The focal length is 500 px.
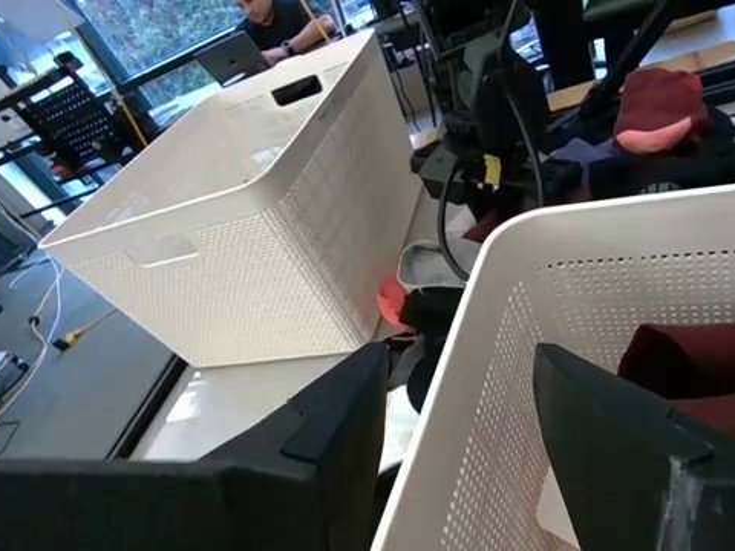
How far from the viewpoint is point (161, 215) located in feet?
1.37

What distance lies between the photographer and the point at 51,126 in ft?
7.88

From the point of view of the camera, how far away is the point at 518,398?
0.21m

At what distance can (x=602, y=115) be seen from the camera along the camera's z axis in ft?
1.86

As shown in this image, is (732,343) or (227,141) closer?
(732,343)

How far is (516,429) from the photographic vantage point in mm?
204

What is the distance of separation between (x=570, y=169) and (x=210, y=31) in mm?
3535

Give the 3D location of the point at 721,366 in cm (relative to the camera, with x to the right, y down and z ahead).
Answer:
(13.9, 3.6, 18.4)

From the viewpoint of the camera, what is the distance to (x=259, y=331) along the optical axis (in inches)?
20.38

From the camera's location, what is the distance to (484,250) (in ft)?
0.64

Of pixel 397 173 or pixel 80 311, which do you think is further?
pixel 80 311

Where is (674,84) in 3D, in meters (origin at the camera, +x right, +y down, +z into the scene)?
(0.300, -0.187, 0.463)

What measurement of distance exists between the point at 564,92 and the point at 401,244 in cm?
36.5

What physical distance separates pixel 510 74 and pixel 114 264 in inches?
15.82

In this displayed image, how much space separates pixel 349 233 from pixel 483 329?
0.32m

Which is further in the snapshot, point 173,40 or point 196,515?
point 173,40

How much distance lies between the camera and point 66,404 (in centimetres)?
249.4

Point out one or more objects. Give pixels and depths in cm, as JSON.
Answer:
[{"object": "wall", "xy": [466, 381], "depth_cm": 17.1}]
